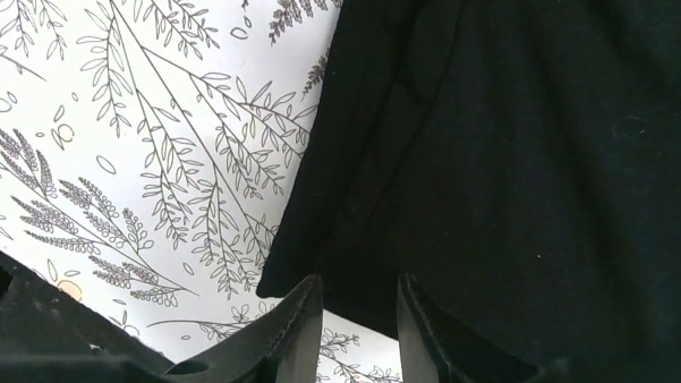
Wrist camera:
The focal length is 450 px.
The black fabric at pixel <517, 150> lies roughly 66 mm from the fingertips.
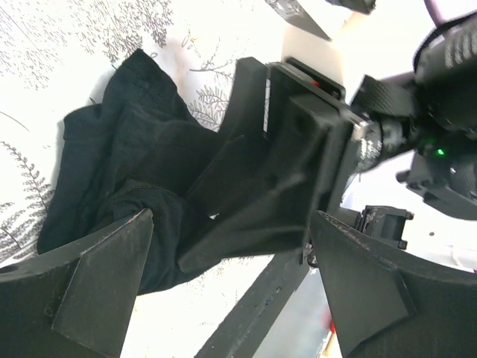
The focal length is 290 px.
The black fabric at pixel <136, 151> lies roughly 58 mm from the fingertips.
